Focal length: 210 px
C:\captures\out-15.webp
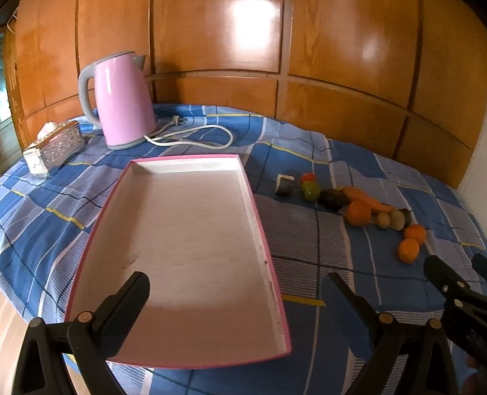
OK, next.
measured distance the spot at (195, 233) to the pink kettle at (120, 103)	37.1 cm
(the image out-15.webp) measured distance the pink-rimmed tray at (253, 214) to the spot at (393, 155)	55.4 cm
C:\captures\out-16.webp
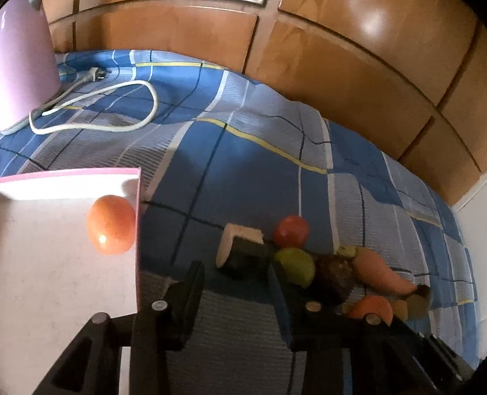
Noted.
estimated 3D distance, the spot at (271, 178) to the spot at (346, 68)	25.8 cm
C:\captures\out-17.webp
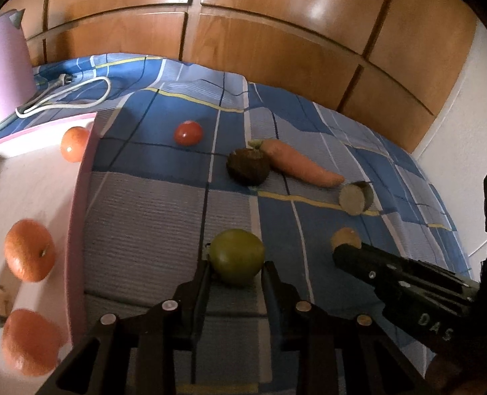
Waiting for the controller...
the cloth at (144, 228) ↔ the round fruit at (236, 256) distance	7.1 cm
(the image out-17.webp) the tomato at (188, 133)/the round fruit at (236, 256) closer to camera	the round fruit
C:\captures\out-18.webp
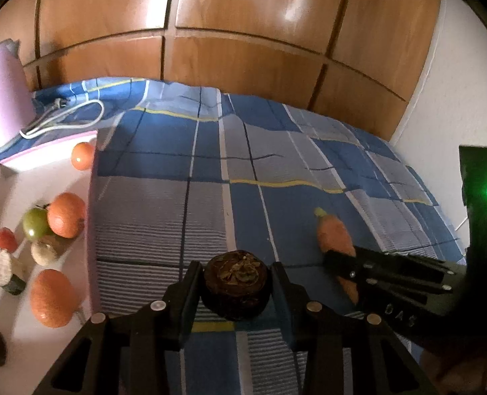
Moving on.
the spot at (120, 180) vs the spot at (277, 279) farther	the spot at (120, 180)
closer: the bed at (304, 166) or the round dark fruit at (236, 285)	the round dark fruit
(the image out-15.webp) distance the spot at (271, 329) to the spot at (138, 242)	17.2 cm
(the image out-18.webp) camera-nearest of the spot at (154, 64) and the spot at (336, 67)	the spot at (154, 64)
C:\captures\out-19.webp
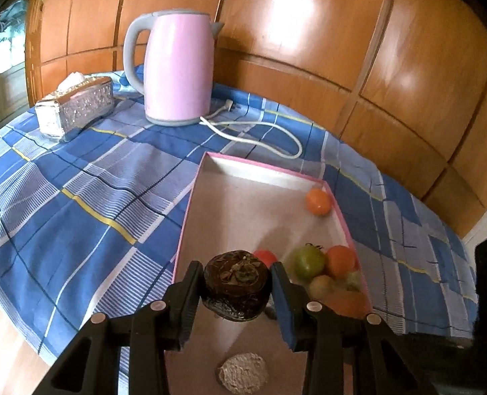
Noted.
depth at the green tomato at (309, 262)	18.4 cm
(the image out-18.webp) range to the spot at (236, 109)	38.2 cm
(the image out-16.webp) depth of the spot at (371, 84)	27.4 cm
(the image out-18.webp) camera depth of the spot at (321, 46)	38.4 cm
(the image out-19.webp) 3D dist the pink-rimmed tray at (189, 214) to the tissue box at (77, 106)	35.2 cm
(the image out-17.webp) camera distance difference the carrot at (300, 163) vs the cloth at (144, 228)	7.4 cm
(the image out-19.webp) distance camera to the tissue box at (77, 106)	27.7 cm
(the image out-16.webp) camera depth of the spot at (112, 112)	20.5 cm
